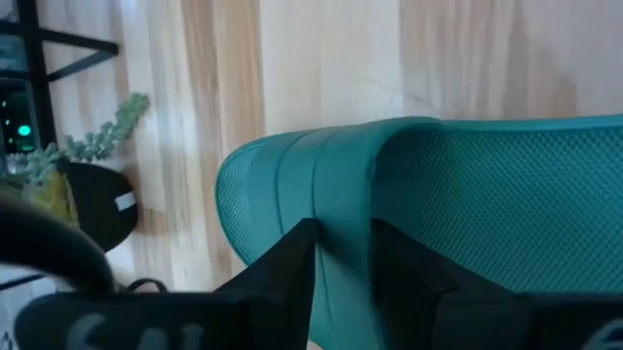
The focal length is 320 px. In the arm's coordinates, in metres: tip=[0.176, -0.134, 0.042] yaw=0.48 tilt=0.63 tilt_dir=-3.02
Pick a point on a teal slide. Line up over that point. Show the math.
Teal slide: at (500, 190)
Where the gripper would land: (342, 233)
Gap right in the picture ≈ 0.044 m
Gap up in the picture ≈ 0.013 m
Picture right, in the arm's axes = (cos(yaw), sin(yaw)) = (cos(0.48), sin(0.48)) = (0.887, 0.462)
Picture up, in the arm's axes = (-sin(yaw), cos(yaw)) = (-0.462, 0.887)
Move = gap right × picture right + gap up × picture up = 0.044 × (0.887, 0.462) + 0.013 × (-0.462, 0.887) = (0.033, 0.032) m
Goal = tip + move = (0.176, -0.134) + (0.033, 0.032) = (0.209, -0.102) m
Length of the move = √(0.033² + 0.032²) = 0.046 m
Lined up to begin with (within 0.02 m)? 0.046 ≥ 0.02, so no
